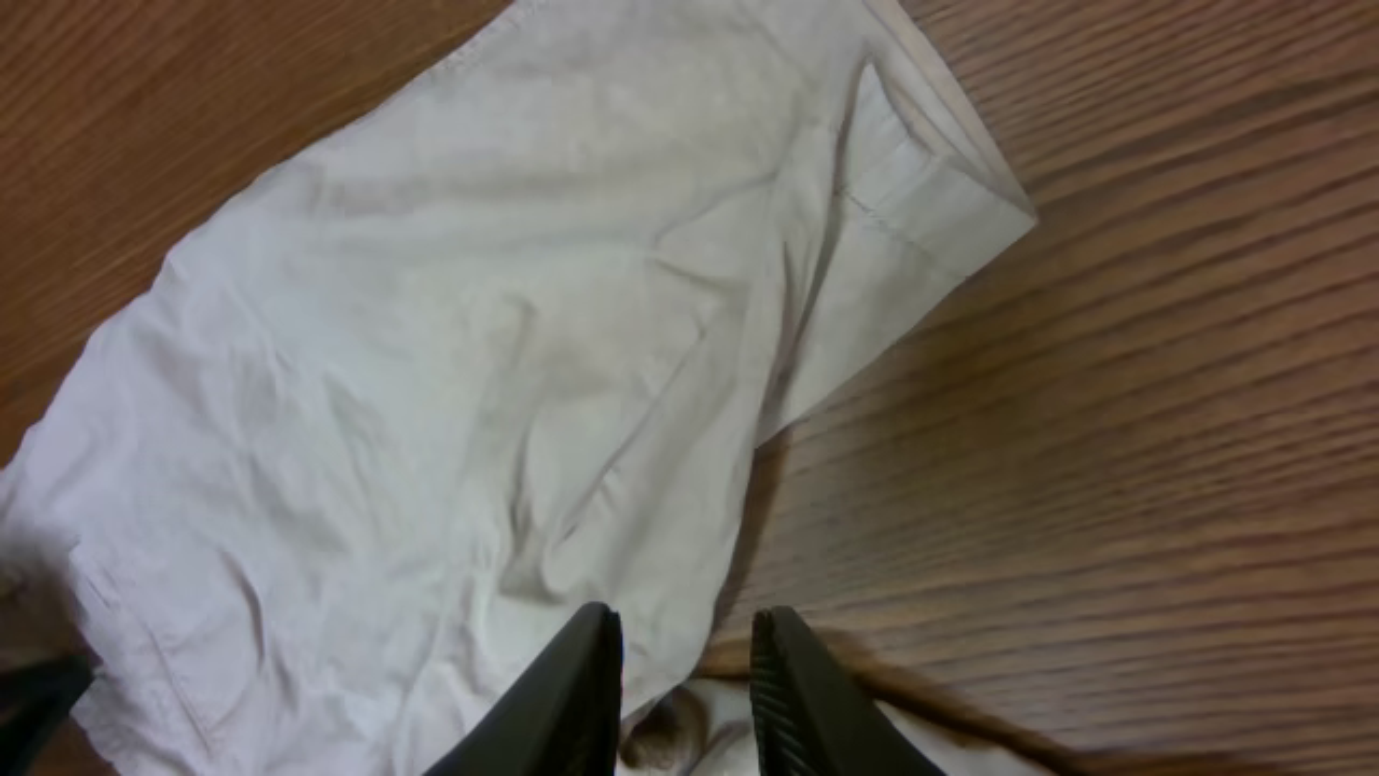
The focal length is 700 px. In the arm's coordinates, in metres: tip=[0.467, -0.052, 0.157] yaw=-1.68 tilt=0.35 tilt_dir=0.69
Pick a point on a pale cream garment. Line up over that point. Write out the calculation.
Pale cream garment: pixel (391, 442)
Going straight down, the gripper lands at: (801, 400)
Error right in the picture ~ -0.176 m
Error up in the picture ~ -0.030 m
Picture right, in the arm's axes = (cos(yaw), sin(yaw)) = (cos(-1.68), sin(-1.68)) = (-0.109, -0.994)
Picture up, in the arm's axes = (-sin(yaw), cos(yaw)) = (0.994, -0.109)
Move = error right * picture right + error up * picture up = -0.176 * (-0.109, -0.994) + (-0.030) * (0.994, -0.109) = (-0.011, 0.178) m
Target = tip + move = (0.467, -0.052) + (-0.011, 0.178) = (0.456, 0.126) m
Distance to move = sqrt((-0.011)**2 + 0.178**2) = 0.178 m
Lined up before the move (within 0.02 m)? 0.178 >= 0.02, so no
